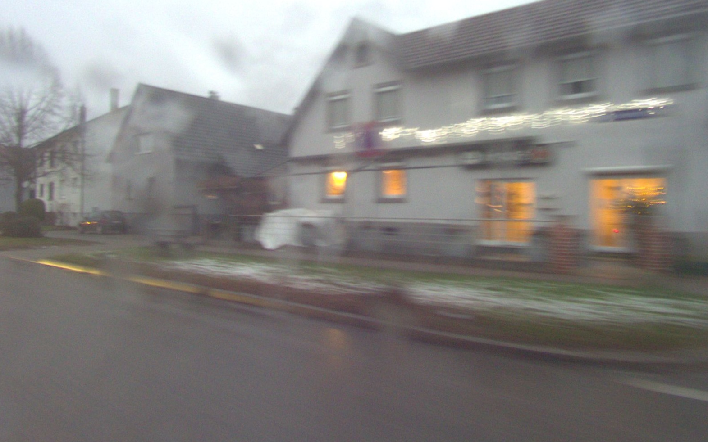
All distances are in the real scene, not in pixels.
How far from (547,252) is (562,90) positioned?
5555 millimetres

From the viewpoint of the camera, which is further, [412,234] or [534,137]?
[412,234]

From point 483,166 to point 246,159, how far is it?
16753 mm

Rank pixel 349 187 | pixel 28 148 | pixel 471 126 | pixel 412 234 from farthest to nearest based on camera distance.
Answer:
pixel 28 148, pixel 349 187, pixel 412 234, pixel 471 126

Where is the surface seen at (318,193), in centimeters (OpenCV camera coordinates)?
(-150, -114, 1890)

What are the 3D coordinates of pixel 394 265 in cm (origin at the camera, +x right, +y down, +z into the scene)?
(98, 108, 1145)

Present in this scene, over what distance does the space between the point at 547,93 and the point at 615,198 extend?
139 inches

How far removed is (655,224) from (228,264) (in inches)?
392

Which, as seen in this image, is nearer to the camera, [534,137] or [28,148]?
[534,137]

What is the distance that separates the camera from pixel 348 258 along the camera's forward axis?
1354cm

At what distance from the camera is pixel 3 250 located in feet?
51.6

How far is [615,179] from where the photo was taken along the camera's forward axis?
13182 mm

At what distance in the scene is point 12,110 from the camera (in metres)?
21.9

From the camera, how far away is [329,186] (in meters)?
18.9

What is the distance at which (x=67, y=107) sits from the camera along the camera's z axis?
72.1ft

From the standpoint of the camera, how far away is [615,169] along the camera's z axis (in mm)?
13047

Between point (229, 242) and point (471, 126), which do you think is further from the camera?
point (229, 242)

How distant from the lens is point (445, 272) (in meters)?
9.97

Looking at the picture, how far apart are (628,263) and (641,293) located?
6.97 meters

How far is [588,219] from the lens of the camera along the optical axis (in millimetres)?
13593

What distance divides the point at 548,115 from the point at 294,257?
8718 mm

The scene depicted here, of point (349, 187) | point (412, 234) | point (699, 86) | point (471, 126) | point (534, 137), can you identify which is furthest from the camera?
point (349, 187)

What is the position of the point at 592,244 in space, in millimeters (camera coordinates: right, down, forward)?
(6758, 633, 13502)
